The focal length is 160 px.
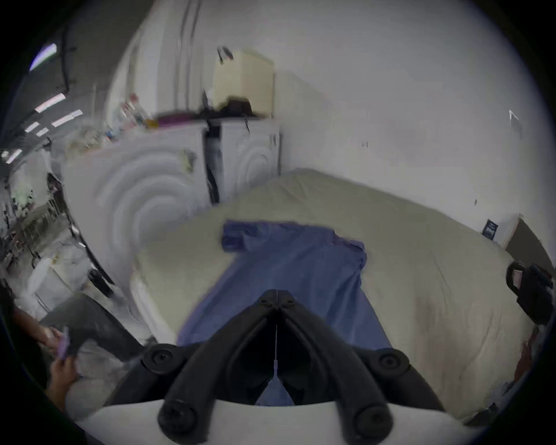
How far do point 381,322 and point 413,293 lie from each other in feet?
0.338

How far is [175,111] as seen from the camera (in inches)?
17.30

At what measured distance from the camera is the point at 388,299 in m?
0.228

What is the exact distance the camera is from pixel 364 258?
0.298m

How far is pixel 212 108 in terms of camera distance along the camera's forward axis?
58.2 cm

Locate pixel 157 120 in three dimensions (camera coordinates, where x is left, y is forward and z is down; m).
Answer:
(0.411, 0.386, -0.351)

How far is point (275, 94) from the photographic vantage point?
936 mm

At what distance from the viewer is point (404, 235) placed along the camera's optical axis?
362 mm

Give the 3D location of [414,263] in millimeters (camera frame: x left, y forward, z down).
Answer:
(-311, 285, 93)

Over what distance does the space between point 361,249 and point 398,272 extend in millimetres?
96

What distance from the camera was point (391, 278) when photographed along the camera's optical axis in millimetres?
262

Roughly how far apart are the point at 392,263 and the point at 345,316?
171 millimetres

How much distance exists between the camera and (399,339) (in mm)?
170

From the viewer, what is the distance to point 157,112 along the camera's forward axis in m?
0.369

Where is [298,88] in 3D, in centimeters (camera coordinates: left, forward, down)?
(-13.6, 84.8, -89.4)

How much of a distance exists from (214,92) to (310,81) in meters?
0.649
